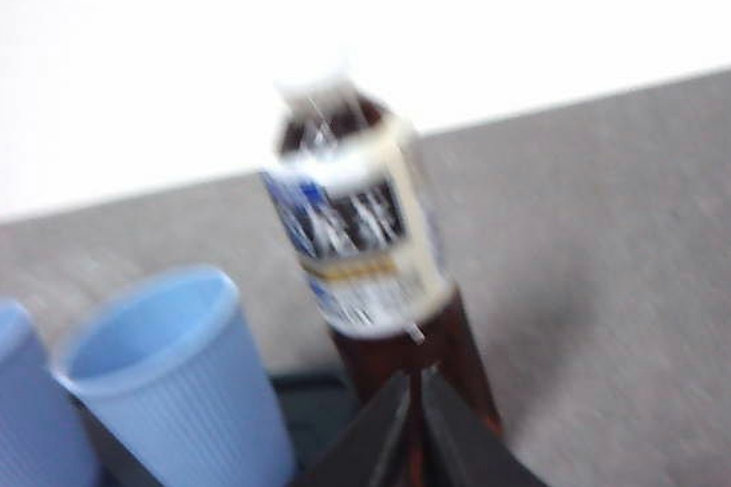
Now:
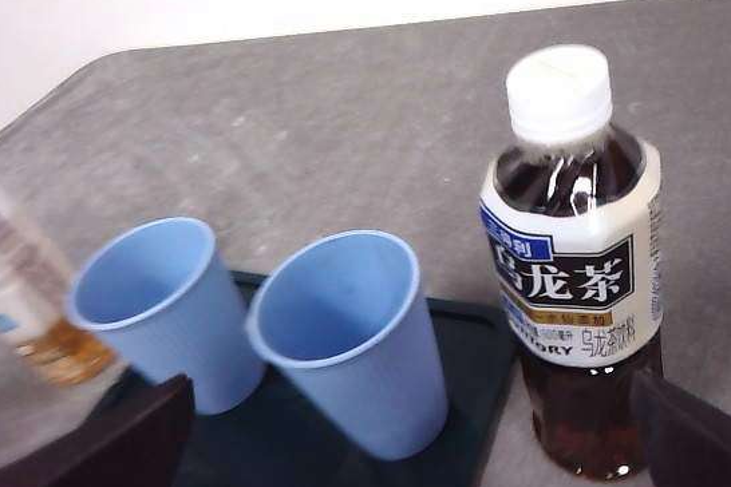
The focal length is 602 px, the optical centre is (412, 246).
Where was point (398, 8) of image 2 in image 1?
[252, 156]
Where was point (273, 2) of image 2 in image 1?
[131, 162]
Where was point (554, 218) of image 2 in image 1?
[319, 163]
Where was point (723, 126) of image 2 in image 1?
[531, 199]
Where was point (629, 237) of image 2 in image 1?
[388, 180]
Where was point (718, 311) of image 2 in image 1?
[541, 331]
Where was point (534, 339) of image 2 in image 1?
[339, 313]
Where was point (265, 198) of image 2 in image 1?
hidden
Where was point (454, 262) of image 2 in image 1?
[305, 341]
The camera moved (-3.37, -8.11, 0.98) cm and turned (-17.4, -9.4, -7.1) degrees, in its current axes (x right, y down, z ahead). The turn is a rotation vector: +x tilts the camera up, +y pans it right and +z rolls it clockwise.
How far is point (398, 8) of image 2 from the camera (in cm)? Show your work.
In image 1: (252, 156)
Lens distortion: small
Corrected for the turn = (252, 156) rotated by (17.4, 9.4, 7.1) degrees = (369, -55)
Parallax in y = -55 − 8 = -63 px
Pixels from centre = -55 − 246 = -301 px
Depth = (focal length × move down − pixels from centre × move ahead) ÷ parallax = (602 × (-8.11) − (-301) × 0.98) ÷ (-63) = (-4882.22 − (-294.98)) ÷ (-63) = -4587.24 ÷ (-63) = 72.8 cm
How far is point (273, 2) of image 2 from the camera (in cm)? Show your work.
In image 1: (131, 162)
Lens distortion: small
Corrected for the turn = (131, 162) rotated by (17.4, 9.4, 7.1) degrees = (247, -58)
Parallax in y = -58 − 2 = -60 px
Pixels from centre = -58 − 246 = -304 px
Depth = (focal length × move down − pixels from centre × move ahead) ÷ parallax = (602 × (-8.11) − (-304) × 0.98) ÷ (-60) = (-4882.22 − (-297.92)) ÷ (-60) = -4584.3 ÷ (-60) = 76.4 cm
